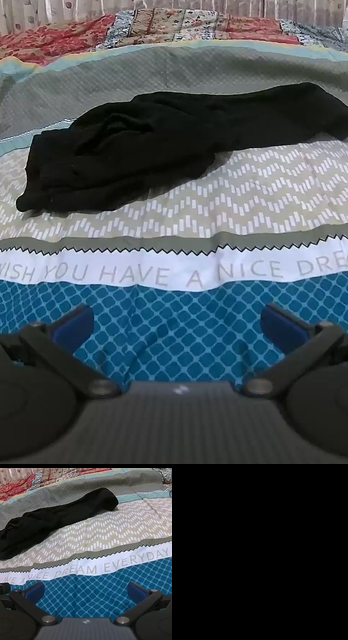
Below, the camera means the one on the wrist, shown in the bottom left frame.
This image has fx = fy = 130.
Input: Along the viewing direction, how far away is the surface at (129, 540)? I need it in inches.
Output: approx. 10.7 inches
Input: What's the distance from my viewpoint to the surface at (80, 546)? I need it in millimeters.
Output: approx. 306 millimeters
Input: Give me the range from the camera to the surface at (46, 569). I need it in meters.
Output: approx. 0.284 meters
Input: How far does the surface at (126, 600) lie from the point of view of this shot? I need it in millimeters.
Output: approx. 179 millimeters
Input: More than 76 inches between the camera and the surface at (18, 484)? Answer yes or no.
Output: no
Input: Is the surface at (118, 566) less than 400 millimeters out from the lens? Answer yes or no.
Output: yes
